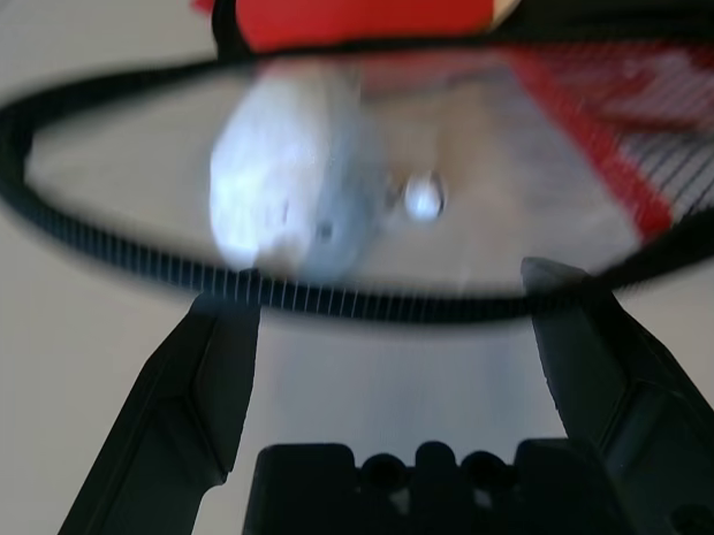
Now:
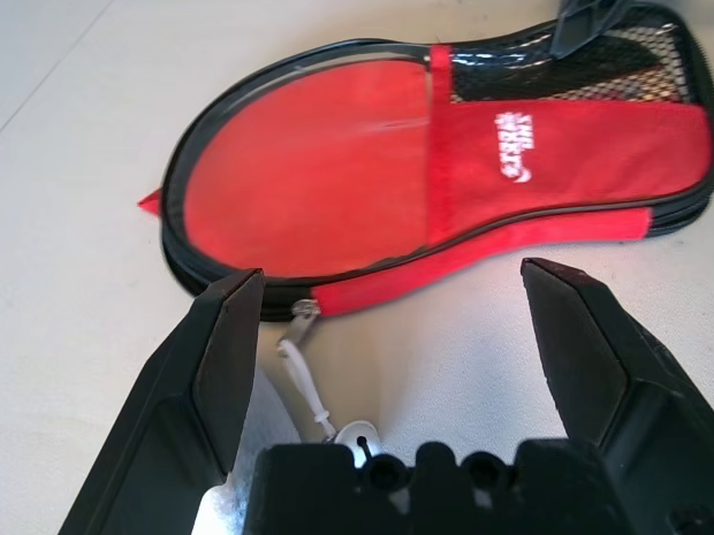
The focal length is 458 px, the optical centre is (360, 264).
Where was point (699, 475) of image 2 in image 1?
on the gripper
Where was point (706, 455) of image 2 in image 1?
on the gripper
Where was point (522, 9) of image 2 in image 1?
out of view
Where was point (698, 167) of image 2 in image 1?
out of view
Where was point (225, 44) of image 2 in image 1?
out of view
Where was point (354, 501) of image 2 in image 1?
on the gripper
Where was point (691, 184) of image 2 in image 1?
out of view
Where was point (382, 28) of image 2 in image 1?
out of view
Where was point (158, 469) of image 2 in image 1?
on the gripper
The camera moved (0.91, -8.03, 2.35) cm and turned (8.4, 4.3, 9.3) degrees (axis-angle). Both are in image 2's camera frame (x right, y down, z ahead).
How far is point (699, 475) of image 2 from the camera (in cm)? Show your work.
Match in image 1: it moves with the camera, so can't triangulate
Depth ≈ 6.6 cm
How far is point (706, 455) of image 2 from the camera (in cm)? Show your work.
Match in image 1: it moves with the camera, so can't triangulate
Depth ≈ 6.5 cm
